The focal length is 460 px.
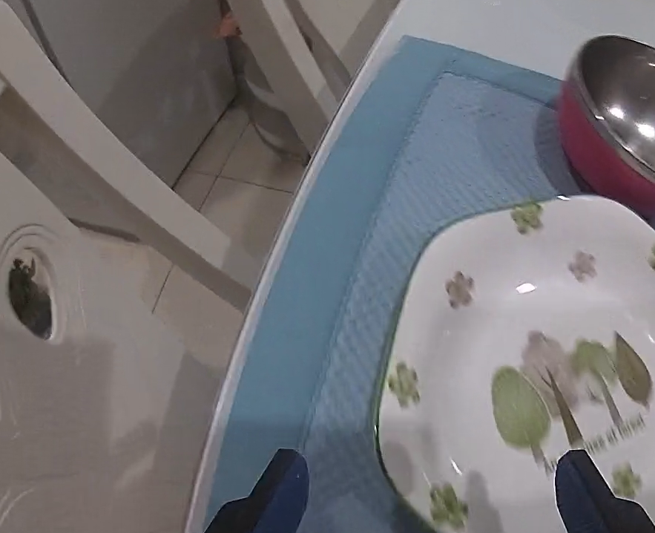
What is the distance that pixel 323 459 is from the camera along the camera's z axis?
159 millimetres

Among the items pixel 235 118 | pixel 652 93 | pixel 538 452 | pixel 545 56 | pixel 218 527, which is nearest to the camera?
pixel 218 527

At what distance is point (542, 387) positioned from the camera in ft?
0.536

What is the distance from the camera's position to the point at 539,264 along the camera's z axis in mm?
175

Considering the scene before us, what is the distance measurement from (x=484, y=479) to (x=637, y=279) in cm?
11.3

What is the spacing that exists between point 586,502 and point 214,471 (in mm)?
134

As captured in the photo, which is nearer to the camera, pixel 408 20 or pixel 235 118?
pixel 408 20

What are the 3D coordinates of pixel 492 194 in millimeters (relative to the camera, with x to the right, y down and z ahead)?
(76, -36, 206)

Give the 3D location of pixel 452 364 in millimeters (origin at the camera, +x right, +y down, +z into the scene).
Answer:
(49, 38, 172)

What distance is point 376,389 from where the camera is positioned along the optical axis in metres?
0.169

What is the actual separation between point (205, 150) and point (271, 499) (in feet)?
3.602

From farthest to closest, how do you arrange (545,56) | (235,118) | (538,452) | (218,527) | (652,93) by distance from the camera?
(235,118) > (545,56) > (652,93) > (538,452) > (218,527)

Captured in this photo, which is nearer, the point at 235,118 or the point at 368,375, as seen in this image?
the point at 368,375

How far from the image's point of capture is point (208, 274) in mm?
298

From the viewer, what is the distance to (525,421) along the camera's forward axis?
0.522ft

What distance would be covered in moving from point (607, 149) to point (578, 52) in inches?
2.15

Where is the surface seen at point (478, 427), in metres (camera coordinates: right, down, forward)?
(0.057, 0.062, 0.162)

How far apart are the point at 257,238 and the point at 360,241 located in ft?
2.653

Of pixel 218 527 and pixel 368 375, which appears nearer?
pixel 218 527

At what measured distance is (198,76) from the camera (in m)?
0.935

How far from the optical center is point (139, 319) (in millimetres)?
233

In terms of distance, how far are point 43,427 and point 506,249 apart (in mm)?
216

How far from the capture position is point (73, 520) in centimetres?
17.7
